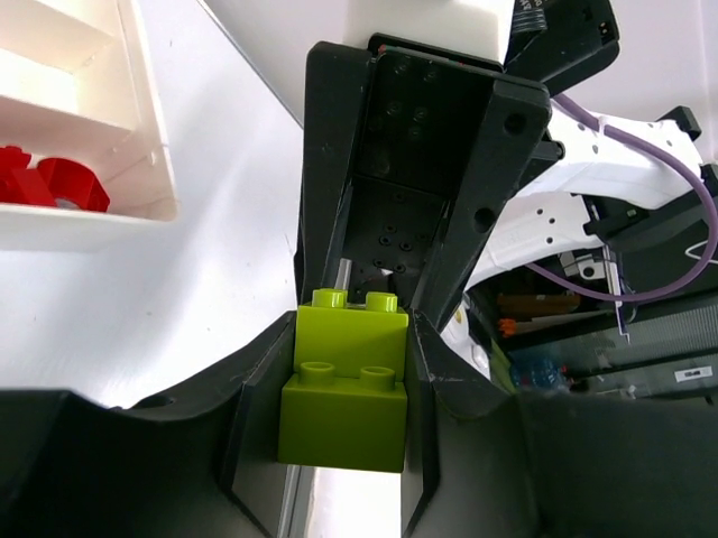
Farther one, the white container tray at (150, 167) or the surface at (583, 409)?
white container tray at (150, 167)
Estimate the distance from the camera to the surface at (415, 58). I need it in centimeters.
15
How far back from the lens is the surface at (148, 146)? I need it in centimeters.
33
